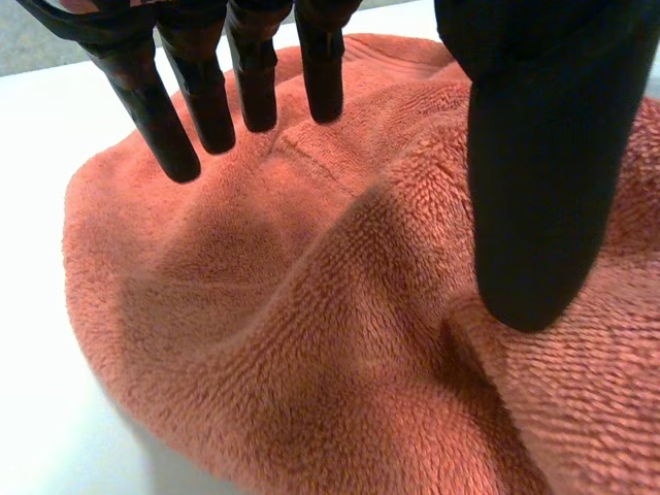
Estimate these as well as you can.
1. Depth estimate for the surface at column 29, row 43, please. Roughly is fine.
Approx. 61 cm.
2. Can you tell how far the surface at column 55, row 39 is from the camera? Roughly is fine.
Approx. 62 cm.
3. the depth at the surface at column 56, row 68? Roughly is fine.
Approx. 61 cm.
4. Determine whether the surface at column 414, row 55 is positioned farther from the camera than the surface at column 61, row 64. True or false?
False.
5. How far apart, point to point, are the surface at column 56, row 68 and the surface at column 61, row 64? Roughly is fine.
Approx. 4 cm.
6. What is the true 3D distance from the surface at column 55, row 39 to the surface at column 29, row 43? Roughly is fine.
Approx. 4 cm.
